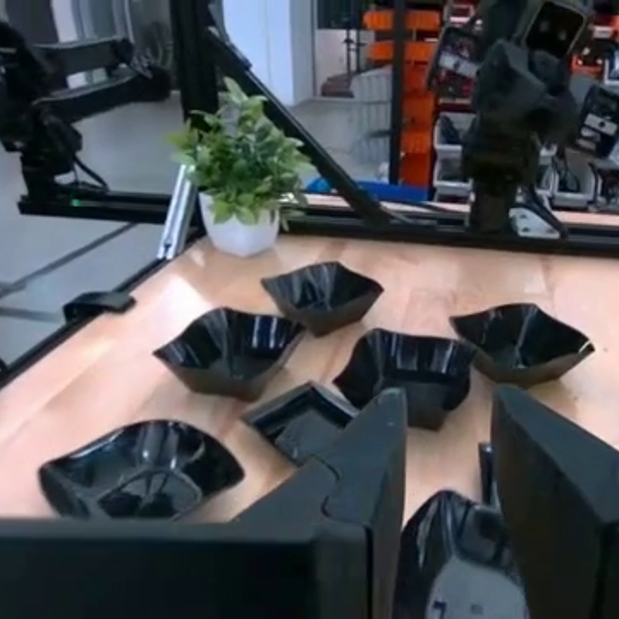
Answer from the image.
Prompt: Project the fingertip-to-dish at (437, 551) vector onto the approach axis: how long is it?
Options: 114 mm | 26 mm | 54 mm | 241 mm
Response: 114 mm

